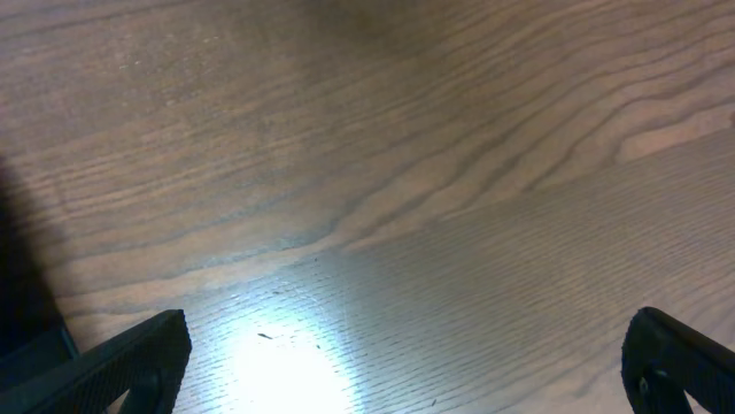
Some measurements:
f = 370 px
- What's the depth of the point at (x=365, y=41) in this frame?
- 10.1 inches
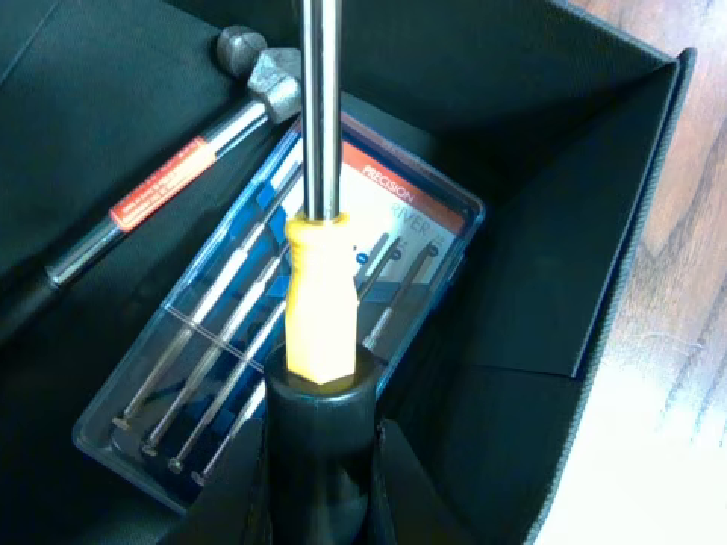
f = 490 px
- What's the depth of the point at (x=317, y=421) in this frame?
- 2.9 inches
